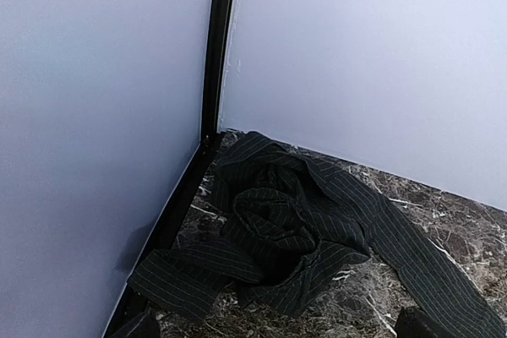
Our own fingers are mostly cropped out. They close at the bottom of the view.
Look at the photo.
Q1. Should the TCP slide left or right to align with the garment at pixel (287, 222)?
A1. right

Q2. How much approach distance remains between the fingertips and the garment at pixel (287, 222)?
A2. about 28.6 centimetres

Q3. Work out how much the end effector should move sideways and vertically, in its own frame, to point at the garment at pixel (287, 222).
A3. 2.6 centimetres to the right / 13.6 centimetres down

